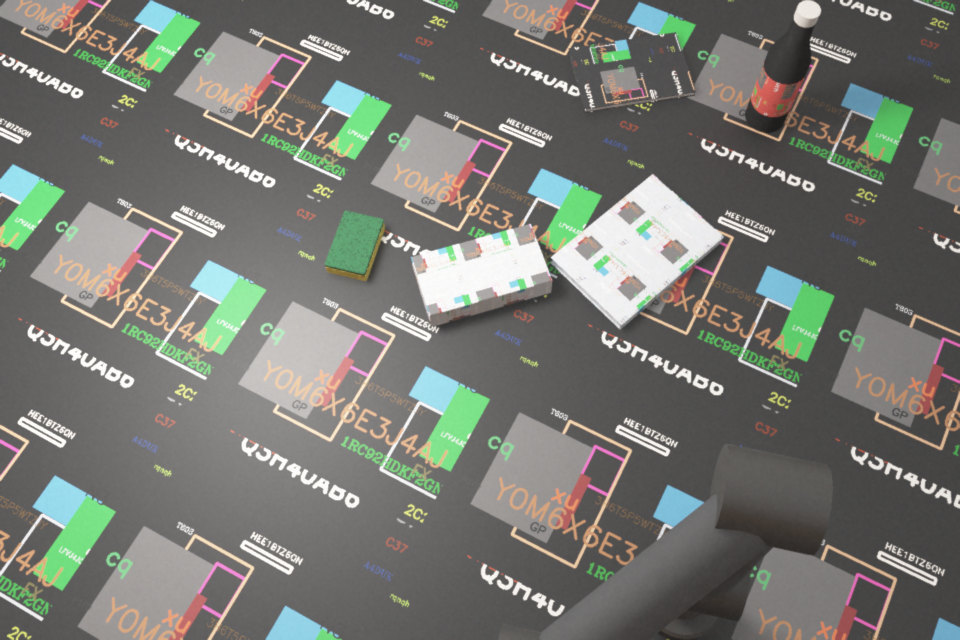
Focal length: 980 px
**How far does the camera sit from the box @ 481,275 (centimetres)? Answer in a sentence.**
The distance between the camera and the box @ 481,275 comes out to 134 centimeters.

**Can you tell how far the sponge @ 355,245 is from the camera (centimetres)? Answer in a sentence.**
Seen from the camera, the sponge @ 355,245 lies at a depth of 138 centimeters.

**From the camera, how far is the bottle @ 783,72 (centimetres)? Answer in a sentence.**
Along the camera's viewing axis, the bottle @ 783,72 is 135 centimeters out.

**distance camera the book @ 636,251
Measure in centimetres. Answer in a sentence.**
The book @ 636,251 lies at roughly 138 centimeters from the camera.

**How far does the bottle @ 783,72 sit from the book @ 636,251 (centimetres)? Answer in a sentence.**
The bottle @ 783,72 lies at a distance from the book @ 636,251 of about 31 centimeters.

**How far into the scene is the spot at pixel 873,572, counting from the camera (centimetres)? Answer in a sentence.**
The estimated depth of the spot at pixel 873,572 from the camera is 121 centimeters.

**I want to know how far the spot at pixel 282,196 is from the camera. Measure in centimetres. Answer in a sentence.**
The spot at pixel 282,196 appears at a camera distance of 144 centimeters.

